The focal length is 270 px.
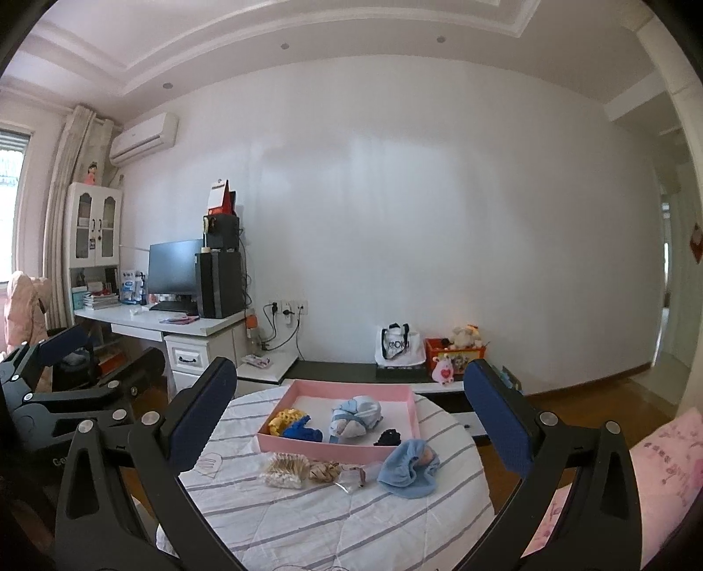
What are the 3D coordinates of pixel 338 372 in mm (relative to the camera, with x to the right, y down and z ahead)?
(-62, 596, 1763)

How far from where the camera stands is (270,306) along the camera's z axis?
197.7cm

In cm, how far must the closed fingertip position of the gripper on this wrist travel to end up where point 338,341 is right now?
183.9

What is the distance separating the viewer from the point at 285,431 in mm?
416

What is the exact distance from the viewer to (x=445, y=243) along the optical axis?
5.876 ft

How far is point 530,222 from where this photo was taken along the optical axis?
169.0cm

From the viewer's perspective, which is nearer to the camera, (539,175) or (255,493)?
(255,493)

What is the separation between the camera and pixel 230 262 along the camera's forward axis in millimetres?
1786

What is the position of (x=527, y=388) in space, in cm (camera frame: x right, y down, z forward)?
(148.0, 86.7, 176.7)

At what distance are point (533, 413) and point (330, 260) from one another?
185.4cm

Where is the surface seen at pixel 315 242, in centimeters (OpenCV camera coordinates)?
(-23.4, -29.2, 190.4)

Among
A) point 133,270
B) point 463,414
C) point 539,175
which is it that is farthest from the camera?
point 133,270

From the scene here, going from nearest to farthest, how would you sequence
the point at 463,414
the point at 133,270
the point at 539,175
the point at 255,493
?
the point at 255,493
the point at 463,414
the point at 539,175
the point at 133,270

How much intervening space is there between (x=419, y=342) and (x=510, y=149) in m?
1.656

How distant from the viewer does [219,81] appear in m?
1.928

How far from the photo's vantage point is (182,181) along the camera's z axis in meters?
2.033

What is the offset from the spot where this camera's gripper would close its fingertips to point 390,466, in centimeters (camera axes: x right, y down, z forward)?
(5.9, 22.3, 19.0)

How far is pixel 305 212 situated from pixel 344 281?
1.882 ft

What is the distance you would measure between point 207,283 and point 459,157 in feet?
6.523

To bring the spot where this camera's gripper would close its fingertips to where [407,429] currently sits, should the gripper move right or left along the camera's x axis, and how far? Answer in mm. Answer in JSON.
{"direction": "right", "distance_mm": 117}

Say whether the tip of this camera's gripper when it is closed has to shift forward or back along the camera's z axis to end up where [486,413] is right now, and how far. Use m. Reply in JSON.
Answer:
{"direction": "back", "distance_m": 0.043}

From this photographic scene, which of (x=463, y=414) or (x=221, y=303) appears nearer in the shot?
(x=463, y=414)

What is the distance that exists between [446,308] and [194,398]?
6.240 ft

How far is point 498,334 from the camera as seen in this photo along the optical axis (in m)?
1.779

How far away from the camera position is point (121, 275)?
2.183 meters

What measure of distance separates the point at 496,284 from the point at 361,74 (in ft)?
6.541

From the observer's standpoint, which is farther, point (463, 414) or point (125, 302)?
point (125, 302)
